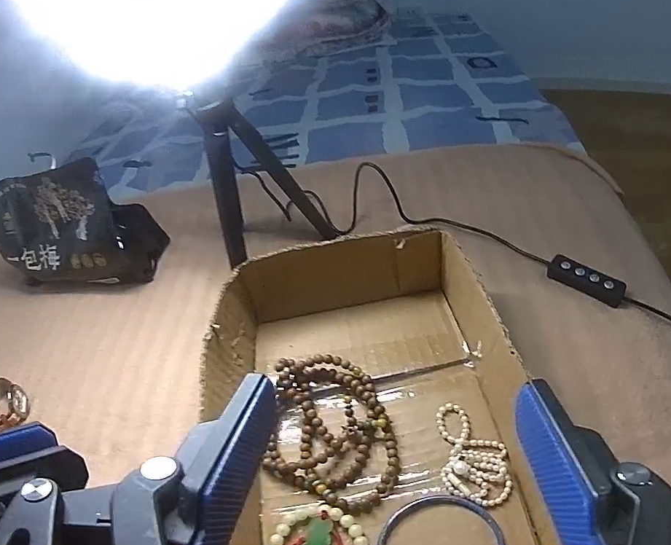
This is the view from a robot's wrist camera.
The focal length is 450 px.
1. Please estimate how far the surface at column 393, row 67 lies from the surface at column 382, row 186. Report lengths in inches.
19.5 inches
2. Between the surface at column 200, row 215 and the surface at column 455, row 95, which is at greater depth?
the surface at column 455, row 95
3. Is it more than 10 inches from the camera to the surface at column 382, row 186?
yes
